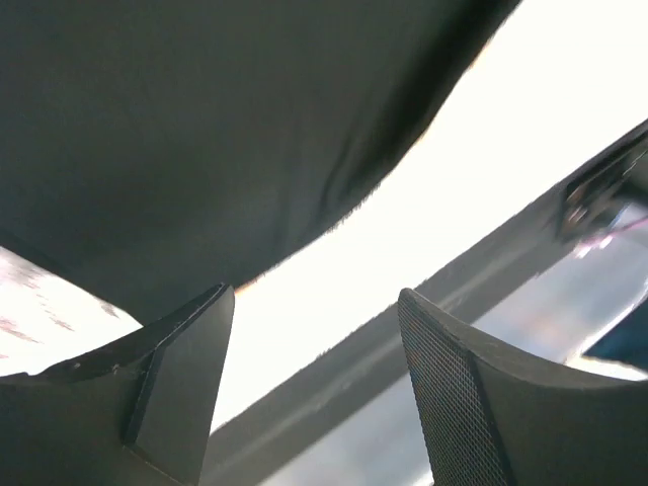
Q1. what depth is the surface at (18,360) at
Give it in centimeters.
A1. ~17.4 centimeters

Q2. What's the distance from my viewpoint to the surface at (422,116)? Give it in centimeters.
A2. ~22.5 centimeters

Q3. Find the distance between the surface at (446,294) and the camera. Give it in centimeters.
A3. ~35.1 centimeters

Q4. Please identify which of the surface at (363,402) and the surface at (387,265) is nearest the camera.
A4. the surface at (387,265)

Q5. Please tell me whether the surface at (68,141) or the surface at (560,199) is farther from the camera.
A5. the surface at (560,199)

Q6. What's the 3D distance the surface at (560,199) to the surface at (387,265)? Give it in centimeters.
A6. ~21.2 centimeters

